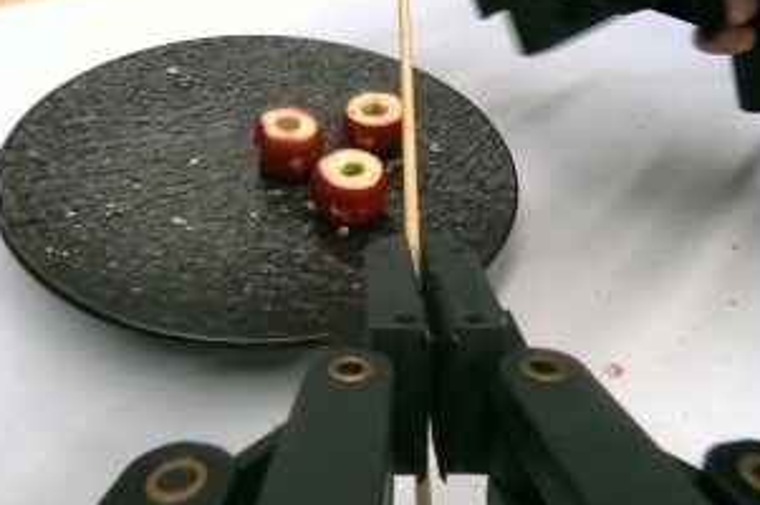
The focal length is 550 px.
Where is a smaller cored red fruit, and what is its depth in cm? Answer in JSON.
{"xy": [349, 180], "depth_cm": 20.9}
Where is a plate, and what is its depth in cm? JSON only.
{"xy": [183, 243], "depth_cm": 20.0}
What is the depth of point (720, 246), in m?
0.248
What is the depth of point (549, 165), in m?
0.283
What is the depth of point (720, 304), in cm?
22.1
